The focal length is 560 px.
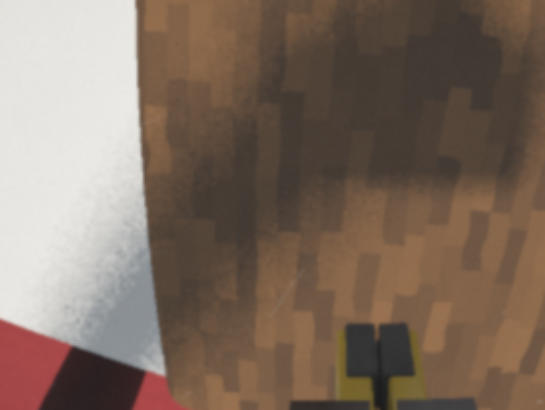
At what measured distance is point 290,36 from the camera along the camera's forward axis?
218 mm

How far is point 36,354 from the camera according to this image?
4.544 ft

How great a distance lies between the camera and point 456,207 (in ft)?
0.795

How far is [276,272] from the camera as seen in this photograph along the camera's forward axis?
0.872 feet

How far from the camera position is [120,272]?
0.275 metres

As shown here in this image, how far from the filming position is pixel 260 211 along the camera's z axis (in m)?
0.253

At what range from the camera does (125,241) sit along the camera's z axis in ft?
0.876

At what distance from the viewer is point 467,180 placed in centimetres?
23.6
